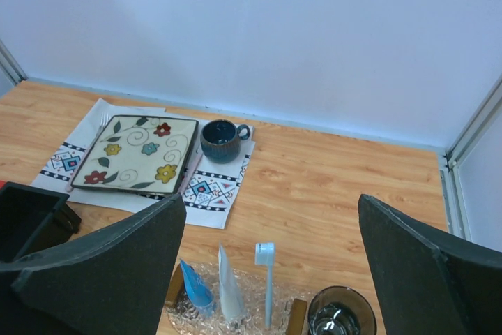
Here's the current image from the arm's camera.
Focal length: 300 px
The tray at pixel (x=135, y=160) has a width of 215 millimeters.
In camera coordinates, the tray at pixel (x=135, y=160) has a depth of 636 millimeters.
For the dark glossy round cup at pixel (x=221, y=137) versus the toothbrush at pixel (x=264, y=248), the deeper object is the dark glossy round cup.
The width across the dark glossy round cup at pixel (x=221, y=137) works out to 83 millimeters.
